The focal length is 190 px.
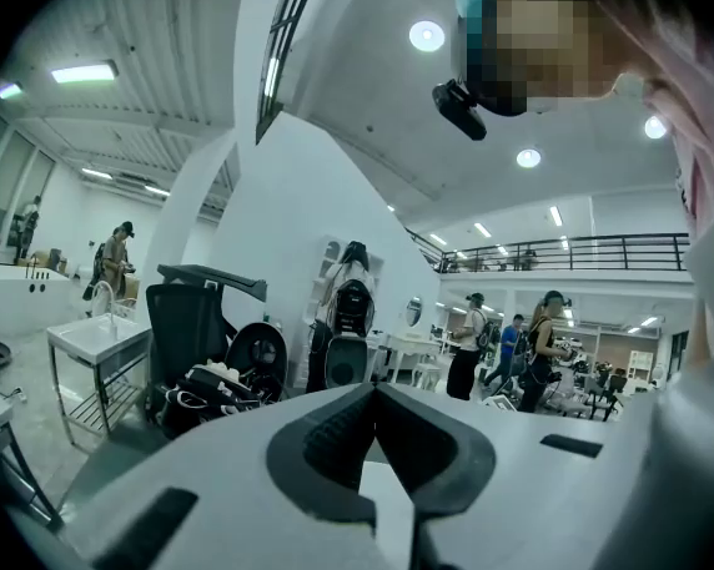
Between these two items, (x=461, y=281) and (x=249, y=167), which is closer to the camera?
(x=249, y=167)

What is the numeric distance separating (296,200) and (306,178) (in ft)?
1.199

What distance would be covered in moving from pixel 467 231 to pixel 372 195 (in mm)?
5324

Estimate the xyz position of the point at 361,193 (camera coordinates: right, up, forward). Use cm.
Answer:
(5.6, 144.2, 280.6)

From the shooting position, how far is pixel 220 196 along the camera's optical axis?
2979mm

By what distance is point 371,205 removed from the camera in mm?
2882

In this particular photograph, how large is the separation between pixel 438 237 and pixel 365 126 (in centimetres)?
504.1

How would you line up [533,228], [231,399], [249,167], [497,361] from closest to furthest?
1. [231,399]
2. [249,167]
3. [497,361]
4. [533,228]

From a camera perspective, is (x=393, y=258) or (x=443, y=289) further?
(x=443, y=289)

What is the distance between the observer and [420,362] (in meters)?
3.142

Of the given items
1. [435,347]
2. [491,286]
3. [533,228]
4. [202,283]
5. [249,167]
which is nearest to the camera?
[202,283]

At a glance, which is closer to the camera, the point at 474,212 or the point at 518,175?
the point at 518,175

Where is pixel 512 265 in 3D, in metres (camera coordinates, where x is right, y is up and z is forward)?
(4.231, 0.581, 4.173)

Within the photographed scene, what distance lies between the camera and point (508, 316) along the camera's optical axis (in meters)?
3.586

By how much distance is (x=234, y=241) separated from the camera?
6.764ft

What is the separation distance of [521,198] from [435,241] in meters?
3.631

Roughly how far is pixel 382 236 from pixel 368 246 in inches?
12.72

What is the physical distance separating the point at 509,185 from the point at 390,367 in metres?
5.928

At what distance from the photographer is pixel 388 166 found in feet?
18.022

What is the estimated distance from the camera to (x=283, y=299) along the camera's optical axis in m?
2.300

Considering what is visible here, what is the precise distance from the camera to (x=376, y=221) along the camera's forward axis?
2.911m

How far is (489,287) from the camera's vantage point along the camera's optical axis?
413.2cm

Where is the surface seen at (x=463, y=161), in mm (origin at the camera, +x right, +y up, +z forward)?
(2978, 3575, 4329)
